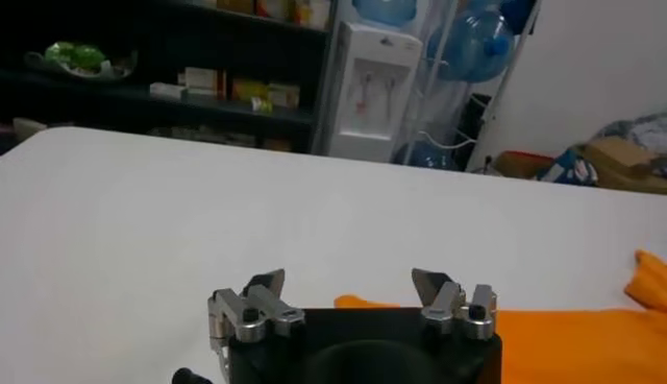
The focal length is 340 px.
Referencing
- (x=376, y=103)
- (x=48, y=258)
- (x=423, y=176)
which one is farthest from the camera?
(x=376, y=103)

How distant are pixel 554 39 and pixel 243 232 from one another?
2112 mm

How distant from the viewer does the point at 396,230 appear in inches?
14.76

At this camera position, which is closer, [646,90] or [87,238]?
[87,238]

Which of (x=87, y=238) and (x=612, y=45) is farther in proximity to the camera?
(x=612, y=45)

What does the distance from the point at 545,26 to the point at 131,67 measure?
2033mm

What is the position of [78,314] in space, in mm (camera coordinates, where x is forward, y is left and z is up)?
(224, 171, -79)

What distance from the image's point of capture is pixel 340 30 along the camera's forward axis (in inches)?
57.72

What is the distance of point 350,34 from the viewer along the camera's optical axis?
132.0 cm

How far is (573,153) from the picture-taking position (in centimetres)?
195.9

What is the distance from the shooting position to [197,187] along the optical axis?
371mm

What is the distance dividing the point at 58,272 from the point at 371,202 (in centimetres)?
29.9

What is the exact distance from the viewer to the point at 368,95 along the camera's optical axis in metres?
1.459

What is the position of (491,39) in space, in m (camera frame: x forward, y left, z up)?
(1.326, -0.604, 0.608)

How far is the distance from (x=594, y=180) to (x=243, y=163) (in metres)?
2.091

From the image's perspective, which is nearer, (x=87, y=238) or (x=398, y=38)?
(x=87, y=238)

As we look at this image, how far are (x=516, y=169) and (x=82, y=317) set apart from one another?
7.431 feet

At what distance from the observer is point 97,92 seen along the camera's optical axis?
4.469ft

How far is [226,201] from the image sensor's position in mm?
359

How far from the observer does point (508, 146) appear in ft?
6.882

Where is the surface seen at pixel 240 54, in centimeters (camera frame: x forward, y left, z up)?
(161.0, 45.5, 66.2)

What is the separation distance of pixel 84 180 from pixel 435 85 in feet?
5.903

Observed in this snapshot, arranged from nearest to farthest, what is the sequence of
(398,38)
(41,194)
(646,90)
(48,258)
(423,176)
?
(48,258) < (41,194) < (423,176) < (398,38) < (646,90)
